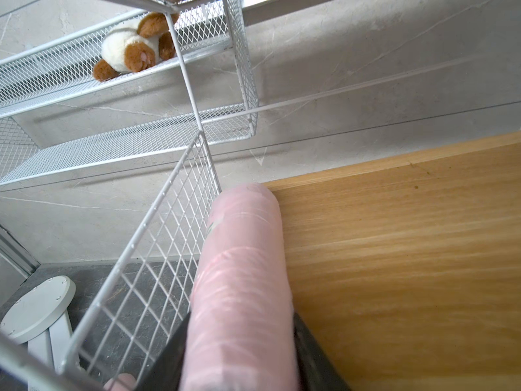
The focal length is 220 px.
How far apart are the jaw tips and the pink roll near (240, 352)? [centimeters] Roughly is fine.
=> around 3 cm
